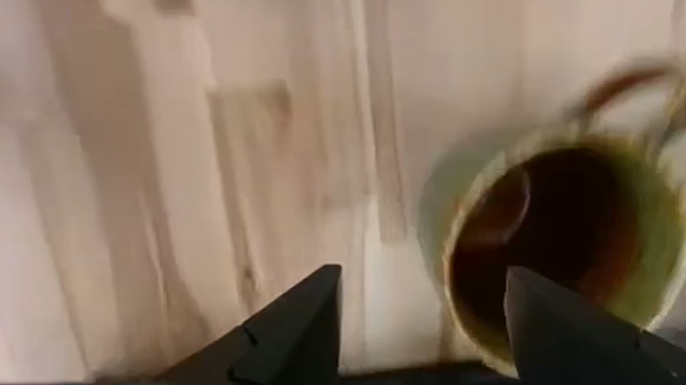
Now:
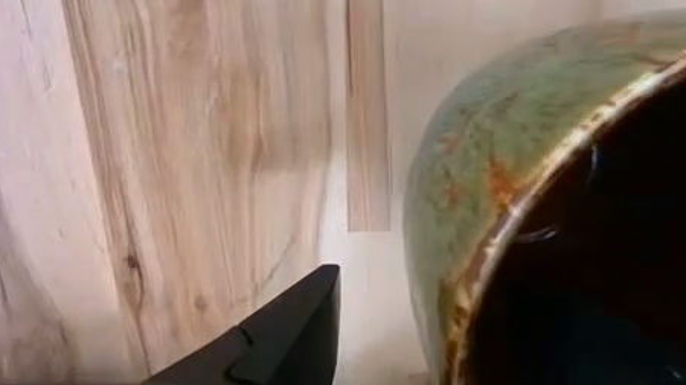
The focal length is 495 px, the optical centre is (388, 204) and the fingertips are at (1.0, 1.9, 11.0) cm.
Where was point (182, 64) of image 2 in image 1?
[281, 156]
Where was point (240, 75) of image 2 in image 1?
[313, 155]
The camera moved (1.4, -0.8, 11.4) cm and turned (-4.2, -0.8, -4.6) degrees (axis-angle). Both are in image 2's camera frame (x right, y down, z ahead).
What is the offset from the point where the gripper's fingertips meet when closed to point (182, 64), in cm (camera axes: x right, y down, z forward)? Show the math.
Match in image 1: (281, 156)
Lens distortion: small
With the camera's turn undone = (281, 156) rotated by (4.2, 0.8, 4.6) degrees = (293, 111)
Disparity in x = 293 − 182 = 111 px
Pixels from centre = 293 − 388 = -95 px
Depth = (focal length × move right − pixels from centre × move ahead) / disparity = (495 × 1.4 − (-95) × 11.4) / 111 = (693 − (-1083)) / 111 = 1776 / 111 = 16.0 cm
Right of the camera = (x − centre x) × depth / focal length = (182 − 388) × 16.0 / 495 = -6.7 cm
Down from the camera = (y − centre y) × depth / focal length = (64 − 204) × 16.0 / 495 = -4.5 cm
Offset = (right, down, depth) − fingertips = (-6.7, -4.5, 16.0) − (1.0, 1.9, 11.0) = (-7.7, -6.4, 5.0) cm
Would closing now pinch that exact spot? no
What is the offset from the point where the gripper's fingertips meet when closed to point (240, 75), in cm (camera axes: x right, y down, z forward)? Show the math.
Match in image 1: (313, 155)
Lens distortion: small
With the camera's turn undone = (313, 155) rotated by (4.2, 0.8, 4.6) degrees = (325, 113)
Disparity in x = 325 − 240 = 85 px
Pixels from centre = 325 − 388 = -63 px
Depth = (focal length × move right − pixels from centre × move ahead) / disparity = (495 × 1.4 − (-63) × 11.4) / 85 = (693 − (-718.2)) / 85 = 1411.2 / 85 = 16.6 cm
Right of the camera = (x − centre x) × depth / focal length = (240 − 388) × 16.6 / 495 = -5.0 cm
Down from the camera = (y − centre y) × depth / focal length = (75 − 204) × 16.6 / 495 = -4.3 cm
Offset = (right, down, depth) − fingertips = (-5.0, -4.3, 16.6) − (1.0, 1.9, 11.0) = (-6.0, -6.2, 5.6) cm
Would closing now pinch that exact spot? no
